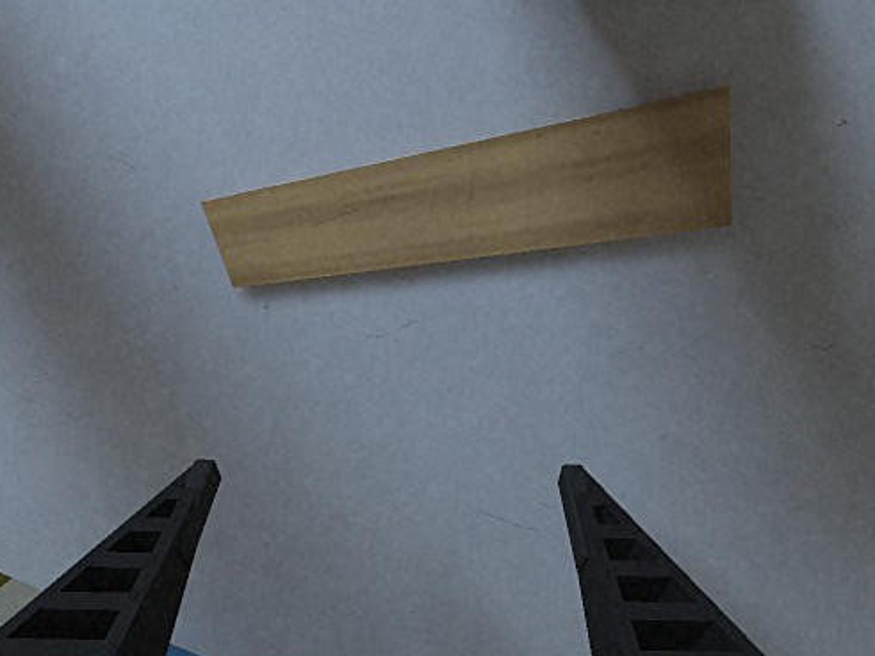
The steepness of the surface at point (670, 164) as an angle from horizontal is 0°.
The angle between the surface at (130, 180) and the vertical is 90°.
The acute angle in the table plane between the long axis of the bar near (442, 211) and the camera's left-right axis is 13°.
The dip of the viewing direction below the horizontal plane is 58°.
